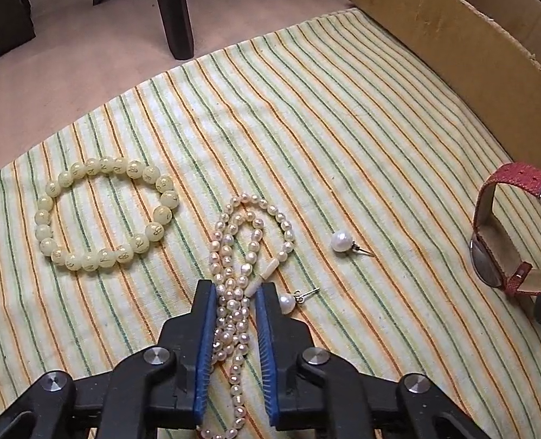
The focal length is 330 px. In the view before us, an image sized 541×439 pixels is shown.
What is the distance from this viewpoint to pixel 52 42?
0.181 metres

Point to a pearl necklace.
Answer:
(232, 299)

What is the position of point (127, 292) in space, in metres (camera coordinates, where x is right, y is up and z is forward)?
(-0.053, -0.028, 0.114)

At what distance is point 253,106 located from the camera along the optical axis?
0.156 metres

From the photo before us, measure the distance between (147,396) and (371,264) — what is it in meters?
0.095

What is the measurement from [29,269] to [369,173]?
0.154 metres

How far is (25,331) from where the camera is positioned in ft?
0.330

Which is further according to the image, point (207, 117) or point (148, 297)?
point (207, 117)

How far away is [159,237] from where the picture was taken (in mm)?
122

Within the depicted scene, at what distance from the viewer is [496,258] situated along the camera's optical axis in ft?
0.412

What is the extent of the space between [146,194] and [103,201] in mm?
19

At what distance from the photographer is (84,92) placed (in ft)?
0.520

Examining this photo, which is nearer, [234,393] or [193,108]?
[234,393]

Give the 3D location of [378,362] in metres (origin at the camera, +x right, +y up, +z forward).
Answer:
(0.041, -0.053, 0.111)

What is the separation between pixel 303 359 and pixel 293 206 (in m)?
0.070

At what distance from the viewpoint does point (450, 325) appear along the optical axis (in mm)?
119

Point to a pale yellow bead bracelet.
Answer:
(105,215)

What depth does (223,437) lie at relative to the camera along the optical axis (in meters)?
0.095

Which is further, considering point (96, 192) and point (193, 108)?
point (193, 108)
